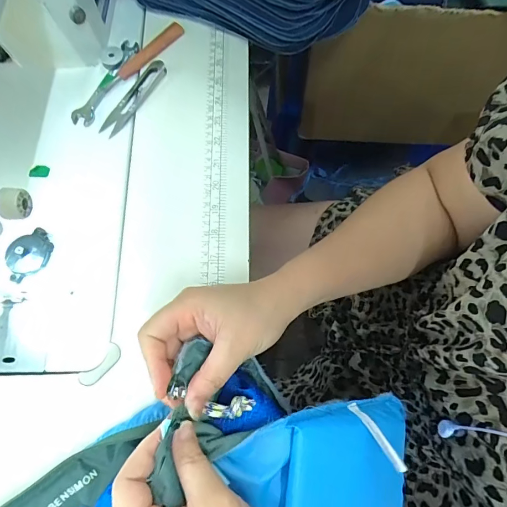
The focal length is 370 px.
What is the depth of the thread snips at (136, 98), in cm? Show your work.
Edge pixels: (159, 59), (99, 133)
True span across the view: about 10.3 cm
Span in pixels = sqrt((159 - 99)^2 + (133 - 59)^2) = 95 px
Depth = focal length * true span / span in pixels = 370 * 10.3 / 95 = 40.1 cm
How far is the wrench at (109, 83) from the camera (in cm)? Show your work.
Edge pixels: (135, 42), (76, 124)
True span across the view: about 11.4 cm
Span in pixels = sqrt((135 - 76)^2 + (124 - 42)^2) = 101 px
Depth = focal length * true span / span in pixels = 370 * 11.4 / 101 = 41.8 cm
